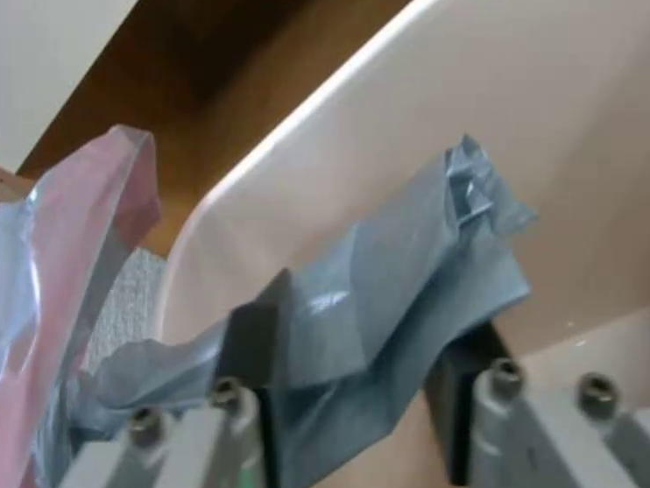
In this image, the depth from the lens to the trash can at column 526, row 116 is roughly 20.8 cm.
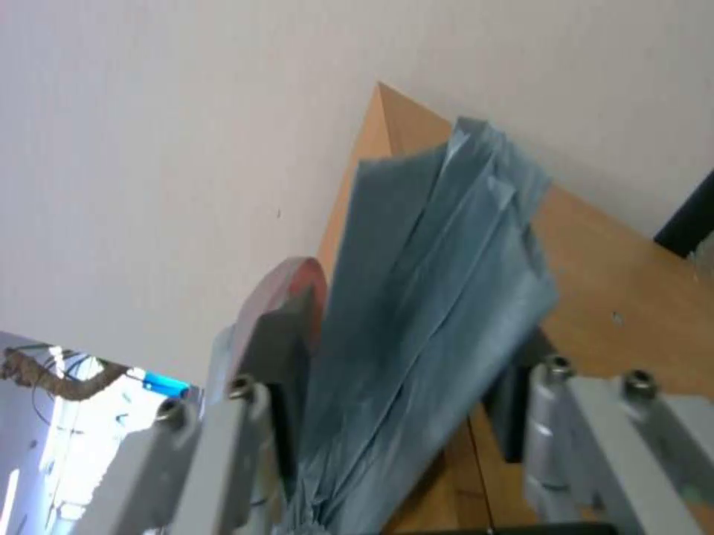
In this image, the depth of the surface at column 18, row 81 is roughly 32.9 cm.
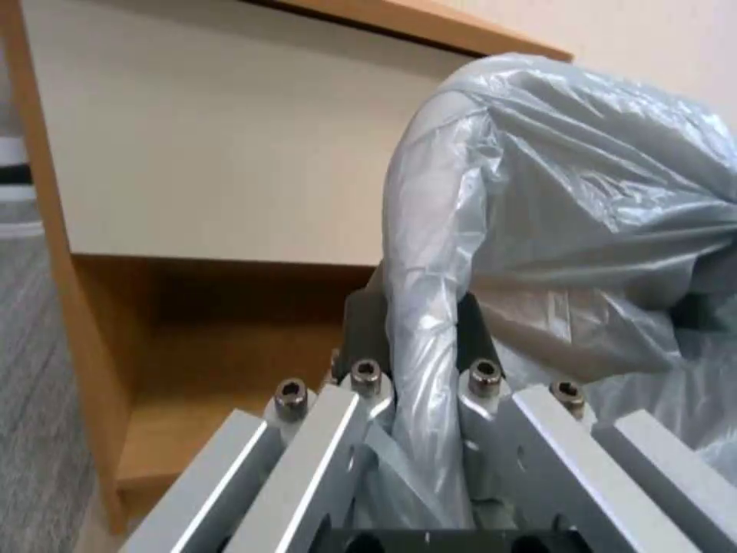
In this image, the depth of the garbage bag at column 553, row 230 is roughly 15.2 cm.
